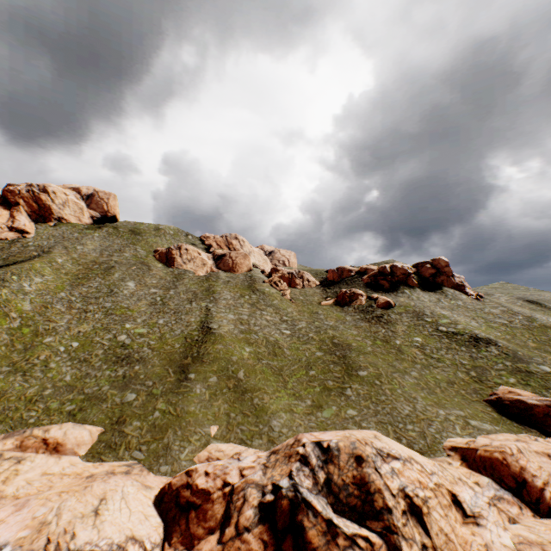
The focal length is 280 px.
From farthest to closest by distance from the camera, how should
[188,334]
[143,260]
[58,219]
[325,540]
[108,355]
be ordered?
1. [58,219]
2. [143,260]
3. [188,334]
4. [108,355]
5. [325,540]

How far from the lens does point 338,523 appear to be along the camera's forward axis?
45.1 feet

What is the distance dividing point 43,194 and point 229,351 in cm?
7252

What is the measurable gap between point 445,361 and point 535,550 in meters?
24.5

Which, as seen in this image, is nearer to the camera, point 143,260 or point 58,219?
point 143,260

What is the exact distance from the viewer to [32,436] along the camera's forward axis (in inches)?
870

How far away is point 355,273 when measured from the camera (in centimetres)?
6938

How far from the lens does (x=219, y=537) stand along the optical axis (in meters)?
14.2

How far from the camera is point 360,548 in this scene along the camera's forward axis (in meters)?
13.0

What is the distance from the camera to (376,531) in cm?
1355

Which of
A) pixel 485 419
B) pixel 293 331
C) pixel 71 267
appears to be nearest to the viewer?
pixel 485 419

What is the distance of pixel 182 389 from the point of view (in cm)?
3061

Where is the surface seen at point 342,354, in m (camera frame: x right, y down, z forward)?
(9.54, 11.26, 39.38)

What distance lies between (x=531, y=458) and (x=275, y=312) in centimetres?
3777

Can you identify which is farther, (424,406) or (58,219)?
(58,219)

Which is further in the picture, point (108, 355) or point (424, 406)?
point (108, 355)

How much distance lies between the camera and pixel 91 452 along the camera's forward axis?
916 inches

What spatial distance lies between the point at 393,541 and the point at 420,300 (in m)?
49.3

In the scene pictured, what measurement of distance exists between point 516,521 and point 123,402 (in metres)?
33.2

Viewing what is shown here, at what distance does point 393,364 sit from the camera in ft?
120

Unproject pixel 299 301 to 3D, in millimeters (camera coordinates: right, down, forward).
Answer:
(5086, 5641, 59188)

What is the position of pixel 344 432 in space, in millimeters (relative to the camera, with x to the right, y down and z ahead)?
(5023, 11388, 19969)

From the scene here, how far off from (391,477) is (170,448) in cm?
1778
